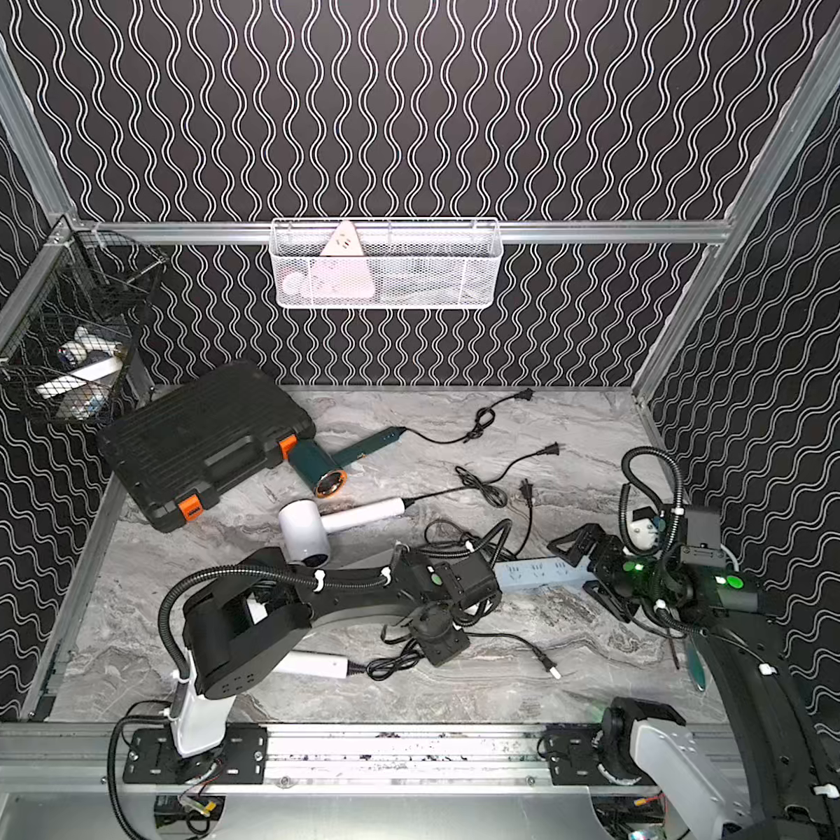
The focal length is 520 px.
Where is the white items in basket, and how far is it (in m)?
(92, 365), 0.775 m
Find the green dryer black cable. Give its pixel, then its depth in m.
(485, 416), 1.174 m
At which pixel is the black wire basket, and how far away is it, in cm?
(63, 351), 85.4 cm
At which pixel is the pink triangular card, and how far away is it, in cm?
(341, 270), 87.4 cm
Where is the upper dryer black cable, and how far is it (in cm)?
(489, 489), 103.7 cm
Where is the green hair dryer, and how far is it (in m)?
(324, 471), 0.994 m
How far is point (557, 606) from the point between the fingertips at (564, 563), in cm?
14.4
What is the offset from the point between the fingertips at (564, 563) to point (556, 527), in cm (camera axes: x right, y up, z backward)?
6.1, 2.3, -20.2
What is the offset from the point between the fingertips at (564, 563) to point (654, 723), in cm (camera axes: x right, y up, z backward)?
5.3, -16.1, 15.4
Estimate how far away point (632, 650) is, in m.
0.857
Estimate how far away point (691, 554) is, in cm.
60.2
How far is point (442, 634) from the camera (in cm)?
73.8
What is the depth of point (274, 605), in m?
0.521
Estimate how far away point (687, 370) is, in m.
1.114
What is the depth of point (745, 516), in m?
0.920
